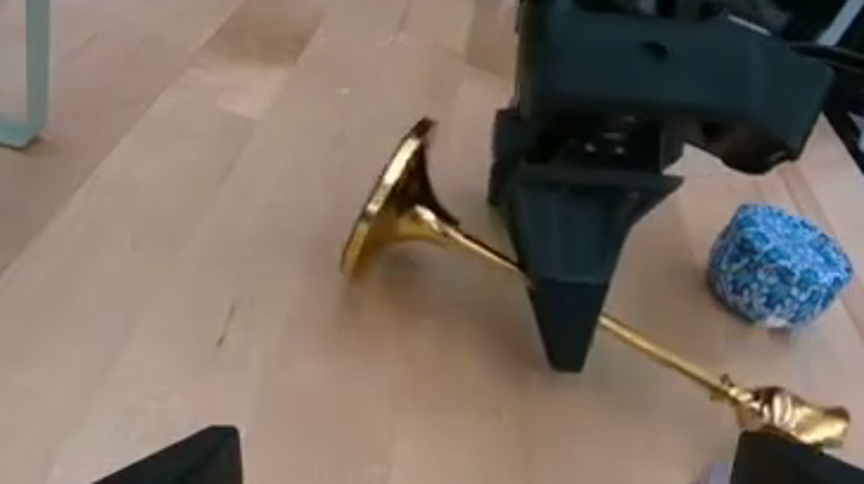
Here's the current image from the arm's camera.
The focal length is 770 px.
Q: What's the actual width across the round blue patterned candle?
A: About 2.3 in.
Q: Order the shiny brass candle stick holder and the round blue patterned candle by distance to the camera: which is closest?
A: The shiny brass candle stick holder.
